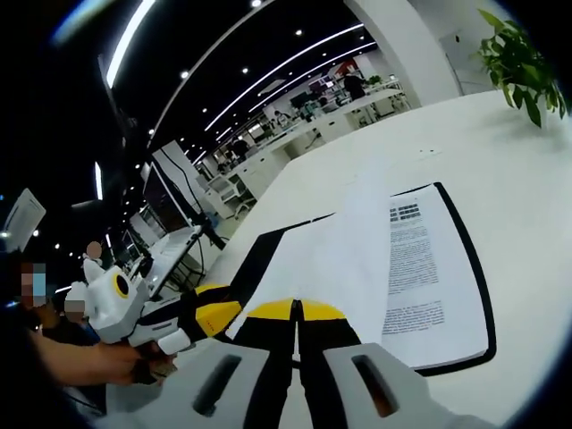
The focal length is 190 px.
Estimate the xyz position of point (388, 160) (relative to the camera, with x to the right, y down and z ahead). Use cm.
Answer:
(26.9, -16.7, 46.8)

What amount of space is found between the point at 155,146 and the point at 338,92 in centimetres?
498.8

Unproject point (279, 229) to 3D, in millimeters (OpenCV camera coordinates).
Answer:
(-38, 26, 515)

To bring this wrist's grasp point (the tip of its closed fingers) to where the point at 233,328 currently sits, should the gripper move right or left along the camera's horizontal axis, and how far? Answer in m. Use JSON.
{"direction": "left", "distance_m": 0.114}

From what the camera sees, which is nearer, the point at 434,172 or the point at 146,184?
the point at 434,172

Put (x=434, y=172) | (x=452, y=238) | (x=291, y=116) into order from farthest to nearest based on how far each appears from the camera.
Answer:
(x=291, y=116), (x=434, y=172), (x=452, y=238)

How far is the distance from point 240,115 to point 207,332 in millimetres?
6621

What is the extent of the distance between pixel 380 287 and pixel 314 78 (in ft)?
23.084

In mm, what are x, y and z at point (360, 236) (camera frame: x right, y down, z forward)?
(113, 28, 302)

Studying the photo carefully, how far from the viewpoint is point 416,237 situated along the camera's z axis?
0.228 meters

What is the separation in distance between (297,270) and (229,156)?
5.769 m

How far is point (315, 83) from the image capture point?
395.5 cm

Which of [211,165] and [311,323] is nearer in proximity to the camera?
[311,323]

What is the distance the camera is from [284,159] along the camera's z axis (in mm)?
2832

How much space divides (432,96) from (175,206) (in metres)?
2.908

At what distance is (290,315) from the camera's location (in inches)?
3.42

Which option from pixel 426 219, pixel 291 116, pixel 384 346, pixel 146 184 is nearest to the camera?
pixel 384 346

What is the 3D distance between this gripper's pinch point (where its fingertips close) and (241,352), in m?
0.076

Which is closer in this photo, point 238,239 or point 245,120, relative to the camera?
point 238,239

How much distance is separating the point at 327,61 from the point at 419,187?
6745mm

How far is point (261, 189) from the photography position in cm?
288.7

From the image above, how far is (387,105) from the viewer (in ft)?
11.651

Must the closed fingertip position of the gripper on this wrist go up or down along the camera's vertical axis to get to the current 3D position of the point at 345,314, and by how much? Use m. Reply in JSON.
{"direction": "down", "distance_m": 0.056}

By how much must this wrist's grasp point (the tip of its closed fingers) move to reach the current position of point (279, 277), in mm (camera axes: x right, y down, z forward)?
(-30, 49, 224)

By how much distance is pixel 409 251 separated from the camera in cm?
22.0

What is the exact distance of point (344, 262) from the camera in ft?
0.921

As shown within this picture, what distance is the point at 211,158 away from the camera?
5.531m
